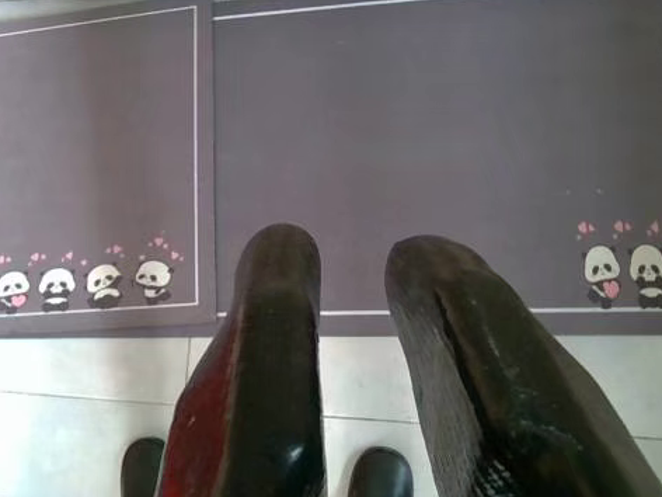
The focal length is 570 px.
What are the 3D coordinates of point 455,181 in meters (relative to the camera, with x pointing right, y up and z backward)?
(0.143, 0.077, -0.666)

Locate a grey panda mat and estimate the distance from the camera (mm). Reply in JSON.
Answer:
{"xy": [438, 127], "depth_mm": 679}

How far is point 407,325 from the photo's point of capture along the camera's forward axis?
3.60 inches

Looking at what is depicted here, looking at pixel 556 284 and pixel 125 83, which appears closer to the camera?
pixel 556 284

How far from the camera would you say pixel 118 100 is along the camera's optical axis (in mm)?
740

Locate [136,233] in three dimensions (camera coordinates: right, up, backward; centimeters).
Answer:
(-24.7, 1.8, -70.7)

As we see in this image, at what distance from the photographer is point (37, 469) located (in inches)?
26.82

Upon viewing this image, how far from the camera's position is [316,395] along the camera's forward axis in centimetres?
6.2

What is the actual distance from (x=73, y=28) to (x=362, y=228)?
1.630ft

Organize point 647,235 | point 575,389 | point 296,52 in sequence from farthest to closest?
1. point 296,52
2. point 647,235
3. point 575,389

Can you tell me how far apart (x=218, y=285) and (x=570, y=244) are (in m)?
0.406

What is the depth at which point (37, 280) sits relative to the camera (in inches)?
28.13

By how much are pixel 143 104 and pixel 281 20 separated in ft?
0.691

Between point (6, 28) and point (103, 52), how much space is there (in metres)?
0.165

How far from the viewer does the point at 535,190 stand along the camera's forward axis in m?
0.653

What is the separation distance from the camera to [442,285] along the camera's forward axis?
7.6 cm

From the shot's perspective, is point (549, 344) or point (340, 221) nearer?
point (549, 344)

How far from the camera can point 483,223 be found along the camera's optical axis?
25.76 inches
